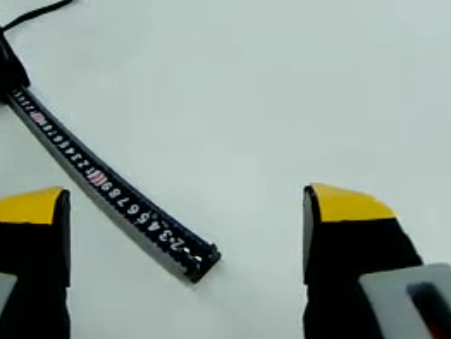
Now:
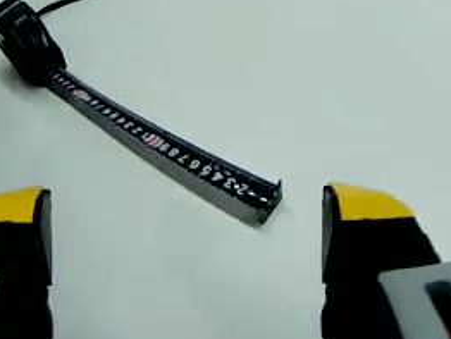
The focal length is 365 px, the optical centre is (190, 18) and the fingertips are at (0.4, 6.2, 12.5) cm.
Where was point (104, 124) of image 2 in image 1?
[54, 153]
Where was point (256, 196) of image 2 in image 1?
[190, 253]
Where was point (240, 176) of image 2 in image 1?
[176, 229]
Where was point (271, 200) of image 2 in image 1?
[205, 260]
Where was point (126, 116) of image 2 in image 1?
[75, 146]
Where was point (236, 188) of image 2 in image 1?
[171, 242]
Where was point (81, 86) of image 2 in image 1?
[39, 108]
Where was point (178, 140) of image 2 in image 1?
[120, 180]
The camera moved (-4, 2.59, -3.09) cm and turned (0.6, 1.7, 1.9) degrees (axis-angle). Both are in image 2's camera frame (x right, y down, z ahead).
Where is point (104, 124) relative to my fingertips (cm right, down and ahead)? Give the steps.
In image 1: (54, 153)
Lens distortion: too large to triangulate
Depth: about 29.1 cm
Right of the camera: about -7.2 cm
Down from the camera: about 8.9 cm
Offset = (right, down, depth) - fingertips = (-7.2, 8.9, 29.1) - (0.4, 6.2, 12.5) = (-7.6, 2.7, 16.6) cm
If I closed now, would that point be between the fingertips? no
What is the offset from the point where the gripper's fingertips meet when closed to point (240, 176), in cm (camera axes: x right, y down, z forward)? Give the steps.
In image 1: (176, 229)
Lens distortion: large, but it has little effect on this depth
With the camera's turn undone = (176, 229) rotated by (-0.6, -1.7, -1.9) degrees = (172, 235)
Disparity in x = 172 - 240 = -68 px
Pixels from centre = 172 - 190 = -18 px
Depth = (focal length * move right - pixels from centre * move ahead) / disparity = (365 * (-4) - (-18) * (-3.09)) / (-68) = (-1460 - 55.62) / (-68) = -1515.62 / (-68) = 22.3 cm
Right of the camera: about 3.3 cm
Down from the camera: about 10.4 cm
Offset = (right, down, depth) - fingertips = (3.3, 10.4, 22.3) - (0.4, 6.2, 12.5) = (2.9, 4.2, 9.8) cm
If I closed now, would that point be between the fingertips? no
